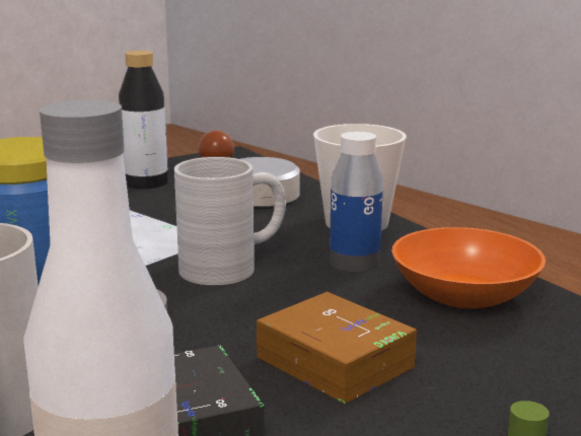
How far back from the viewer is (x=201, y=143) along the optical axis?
1.064 metres

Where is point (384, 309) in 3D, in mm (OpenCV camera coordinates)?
(75, 73, 703)

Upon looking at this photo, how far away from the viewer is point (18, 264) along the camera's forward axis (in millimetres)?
508

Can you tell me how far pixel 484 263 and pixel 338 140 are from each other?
0.215m

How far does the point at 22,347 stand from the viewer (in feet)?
1.710

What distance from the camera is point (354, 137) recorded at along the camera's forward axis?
0.752m

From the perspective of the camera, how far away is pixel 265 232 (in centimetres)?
78.9

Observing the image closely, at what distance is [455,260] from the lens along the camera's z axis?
0.768m

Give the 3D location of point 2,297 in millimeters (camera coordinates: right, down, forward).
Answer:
(-163, 45, 502)

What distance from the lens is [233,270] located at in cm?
74.7

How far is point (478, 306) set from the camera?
0.691 metres

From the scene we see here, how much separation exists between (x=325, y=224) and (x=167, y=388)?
0.536 metres

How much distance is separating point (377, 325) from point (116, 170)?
31.5 centimetres

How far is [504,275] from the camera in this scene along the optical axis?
745 mm

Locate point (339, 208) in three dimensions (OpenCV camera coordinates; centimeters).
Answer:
(4.2, -0.8, 76.2)
